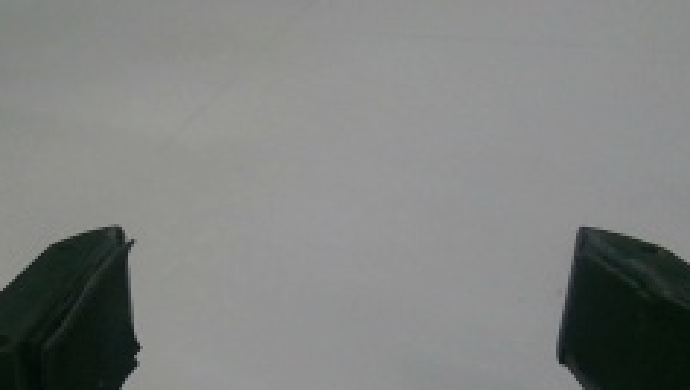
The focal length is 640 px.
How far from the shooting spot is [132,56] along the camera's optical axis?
35.6cm

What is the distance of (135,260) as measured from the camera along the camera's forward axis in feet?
0.700

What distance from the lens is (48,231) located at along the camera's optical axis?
230 mm

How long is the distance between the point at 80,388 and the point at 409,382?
10.8cm

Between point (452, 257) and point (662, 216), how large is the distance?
70 millimetres

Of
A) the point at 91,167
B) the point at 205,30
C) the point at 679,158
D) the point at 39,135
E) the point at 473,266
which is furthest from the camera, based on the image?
the point at 205,30

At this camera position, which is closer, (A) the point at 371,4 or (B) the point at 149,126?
(B) the point at 149,126

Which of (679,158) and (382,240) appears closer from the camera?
(382,240)

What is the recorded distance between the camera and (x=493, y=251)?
0.206 metres

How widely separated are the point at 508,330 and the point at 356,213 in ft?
0.230

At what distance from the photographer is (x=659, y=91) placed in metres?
0.279

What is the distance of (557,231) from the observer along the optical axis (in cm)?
21.2

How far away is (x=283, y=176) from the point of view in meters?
0.249

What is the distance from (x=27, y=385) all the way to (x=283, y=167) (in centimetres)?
19.3

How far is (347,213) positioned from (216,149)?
0.244 feet

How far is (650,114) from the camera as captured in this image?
264 mm

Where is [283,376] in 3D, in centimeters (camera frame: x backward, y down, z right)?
(-17.1, 5.0, -1.7)

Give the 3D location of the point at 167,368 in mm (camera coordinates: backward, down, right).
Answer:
(-175, 50, -51)

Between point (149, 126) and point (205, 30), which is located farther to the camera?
point (205, 30)

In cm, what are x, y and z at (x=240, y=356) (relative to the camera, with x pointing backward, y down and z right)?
(-17.7, 4.6, -3.0)

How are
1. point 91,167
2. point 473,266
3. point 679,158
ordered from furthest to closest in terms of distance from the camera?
point 91,167 → point 679,158 → point 473,266

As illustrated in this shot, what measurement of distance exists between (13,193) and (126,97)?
3.29 inches

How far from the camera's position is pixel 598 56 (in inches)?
12.20
